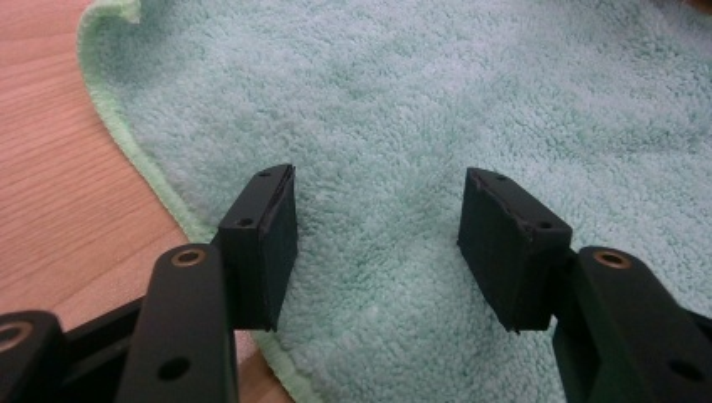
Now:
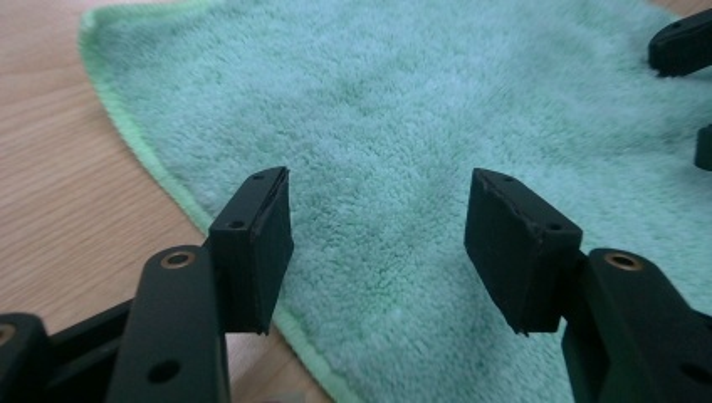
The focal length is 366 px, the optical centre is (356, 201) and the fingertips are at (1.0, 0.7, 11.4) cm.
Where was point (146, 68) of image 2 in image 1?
[132, 37]
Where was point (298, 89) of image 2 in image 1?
[284, 68]
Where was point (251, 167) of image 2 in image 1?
[226, 145]
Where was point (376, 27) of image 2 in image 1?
[375, 9]
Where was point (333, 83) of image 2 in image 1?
[323, 64]
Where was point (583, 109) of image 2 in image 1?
[596, 101]
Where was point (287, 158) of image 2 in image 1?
[267, 138]
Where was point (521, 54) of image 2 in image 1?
[530, 41]
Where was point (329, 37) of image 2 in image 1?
[324, 17]
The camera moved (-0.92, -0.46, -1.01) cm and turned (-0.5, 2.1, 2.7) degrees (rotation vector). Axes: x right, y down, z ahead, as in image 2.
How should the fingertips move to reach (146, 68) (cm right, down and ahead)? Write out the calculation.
In image 1: (132, 37)
Lens distortion: small
Corrected for the turn = (132, 37) rotated by (0.5, -2.1, -2.7) degrees = (104, 41)
Parallax in x = 104 - 146 = -42 px
Pixels from centre = 104 - 356 = -252 px
Depth = (focal length × move right - pixels from centre × move ahead) / parallax = (366 × (-0.92) - (-252) × (-1.01)) / (-42) = (-336.72 - 254.52) / (-42) = -591.24 / (-42) = 14.1 cm
Right of the camera = (x - centre x) × depth / focal length = (146 - 356) × 14.1 / 366 = -8.1 cm
Down from the camera = (y - centre y) × depth / focal length = (68 - 201) × 14.1 / 366 = -5.1 cm
From the fingertips = (right, down, depth) - fingertips = (-8.1, -5.1, 14.1) - (1.0, 0.7, 11.4) = (-9.1, -5.8, 2.7) cm
Between the fingers? no
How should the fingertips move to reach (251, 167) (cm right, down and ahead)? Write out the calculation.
In image 1: (226, 145)
Lens distortion: small
Corrected for the turn = (226, 145) rotated by (0.5, -2.1, -2.7) degrees = (208, 148)
Parallax in x = 208 - 251 = -43 px
Pixels from centre = 208 - 356 = -148 px
Depth = (focal length × move right - pixels from centre × move ahead) / parallax = (366 × (-0.92) - (-148) × (-1.01)) / (-43) = (-336.72 - 149.48) / (-43) = -486.2 / (-43) = 11.3 cm
Right of the camera = (x - centre x) × depth / focal length = (251 - 356) × 11.3 / 366 = -3.2 cm
Down from the camera = (y - centre y) × depth / focal length = (167 - 201) × 11.3 / 366 = -1.0 cm
From the fingertips = (right, down, depth) - fingertips = (-3.2, -1.0, 11.3) - (1.0, 0.7, 11.4) = (-4.2, -1.7, -0.1) cm
Between the fingers? maybe
